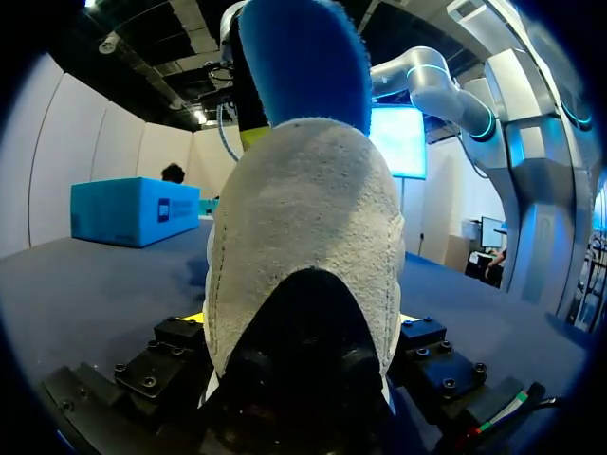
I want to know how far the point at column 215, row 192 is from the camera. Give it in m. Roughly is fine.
2.40 metres.
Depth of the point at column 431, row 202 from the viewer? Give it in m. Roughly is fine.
2.42 metres.
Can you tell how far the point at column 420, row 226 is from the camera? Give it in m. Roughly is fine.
The point at column 420, row 226 sits about 2.29 metres away.
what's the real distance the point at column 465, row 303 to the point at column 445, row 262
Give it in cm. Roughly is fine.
Estimated: 310 centimetres.
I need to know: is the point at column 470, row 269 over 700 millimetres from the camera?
Yes.
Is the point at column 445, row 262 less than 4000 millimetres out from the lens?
Yes.
